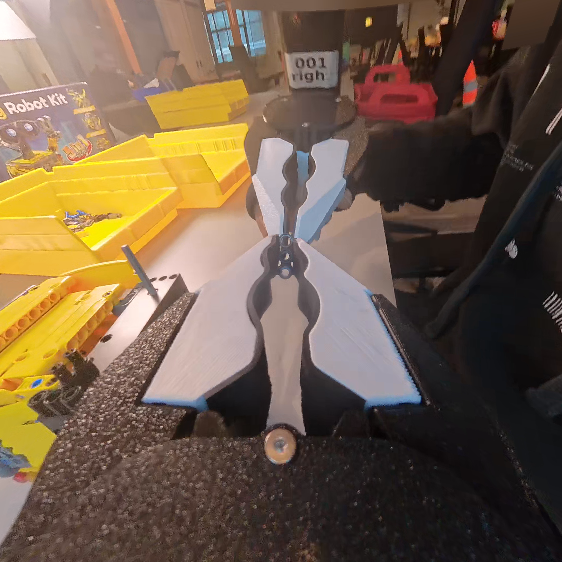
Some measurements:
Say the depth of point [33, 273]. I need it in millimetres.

It's roughly 425 millimetres from the lens.

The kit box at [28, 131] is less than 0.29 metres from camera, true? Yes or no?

No.

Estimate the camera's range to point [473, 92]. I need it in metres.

1.705 metres, roughly.

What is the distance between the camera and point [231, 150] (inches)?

I'd estimate 25.0 inches.

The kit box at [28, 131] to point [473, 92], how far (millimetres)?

I get 2282 millimetres.

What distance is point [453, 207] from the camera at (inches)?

Maybe 66.9 inches.

